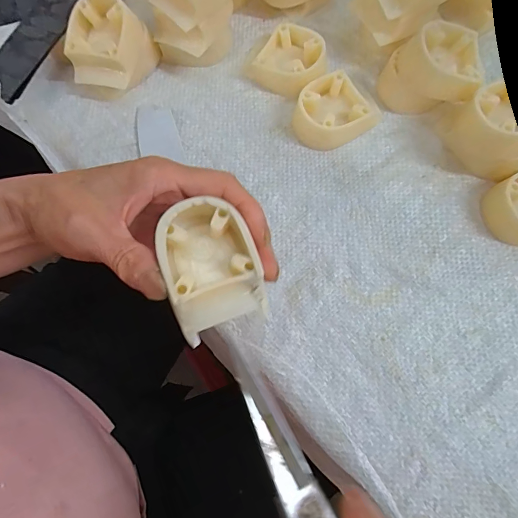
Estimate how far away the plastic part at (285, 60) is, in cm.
29.0
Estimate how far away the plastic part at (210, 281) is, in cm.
18.6
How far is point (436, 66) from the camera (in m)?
0.249
